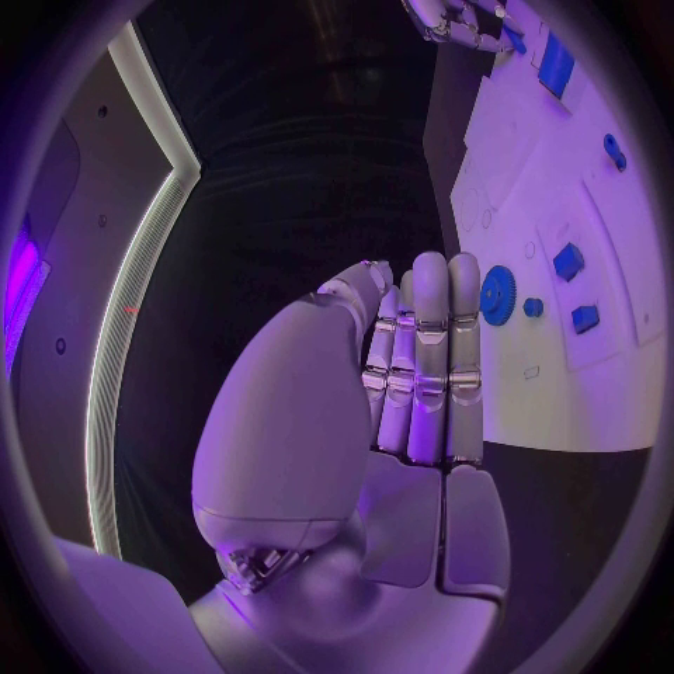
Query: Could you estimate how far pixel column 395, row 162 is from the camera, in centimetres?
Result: 84.4 centimetres
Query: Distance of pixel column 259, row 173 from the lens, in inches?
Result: 37.0 inches
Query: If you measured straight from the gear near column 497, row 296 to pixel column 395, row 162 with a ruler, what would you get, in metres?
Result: 0.994 metres
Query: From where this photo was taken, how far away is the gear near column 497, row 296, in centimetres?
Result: 17.3 centimetres
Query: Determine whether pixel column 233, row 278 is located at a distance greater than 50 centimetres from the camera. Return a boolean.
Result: True
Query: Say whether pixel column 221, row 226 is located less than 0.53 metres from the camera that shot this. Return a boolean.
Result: False
